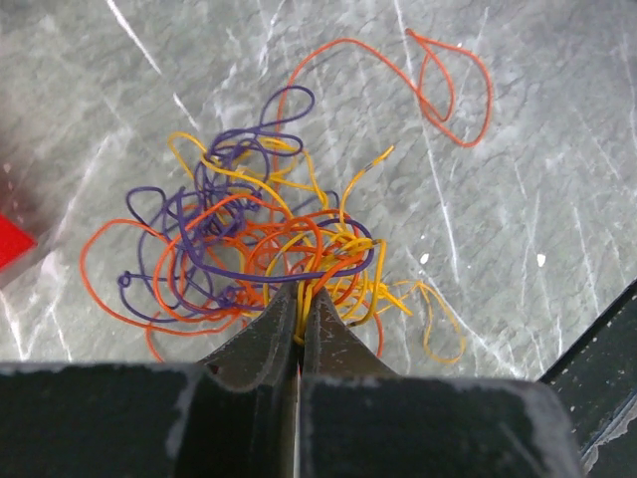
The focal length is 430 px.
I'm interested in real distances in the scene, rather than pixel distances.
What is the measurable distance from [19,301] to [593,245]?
417mm

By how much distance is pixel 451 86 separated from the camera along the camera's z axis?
33.0cm

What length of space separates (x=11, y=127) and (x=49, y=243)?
0.068m

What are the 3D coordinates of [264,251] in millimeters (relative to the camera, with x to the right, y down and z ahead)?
(-34, 8, 273)

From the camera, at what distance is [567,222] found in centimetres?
35.2

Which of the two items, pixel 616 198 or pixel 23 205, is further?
pixel 616 198

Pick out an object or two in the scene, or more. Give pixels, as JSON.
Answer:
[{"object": "cables", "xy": [254, 240]}]

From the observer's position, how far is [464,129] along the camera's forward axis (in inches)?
12.98

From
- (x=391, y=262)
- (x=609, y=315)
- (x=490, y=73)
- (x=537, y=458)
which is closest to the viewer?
(x=537, y=458)

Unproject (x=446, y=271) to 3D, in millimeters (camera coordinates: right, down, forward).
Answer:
(94, 24, 314)

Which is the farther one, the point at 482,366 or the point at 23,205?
the point at 482,366

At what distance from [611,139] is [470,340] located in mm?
229

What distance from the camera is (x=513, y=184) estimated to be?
0.339 meters

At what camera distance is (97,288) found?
0.808ft

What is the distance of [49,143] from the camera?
0.806 ft

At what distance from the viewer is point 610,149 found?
14.71 inches

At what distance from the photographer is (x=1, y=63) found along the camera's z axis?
0.242 metres

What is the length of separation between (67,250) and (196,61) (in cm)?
13.9
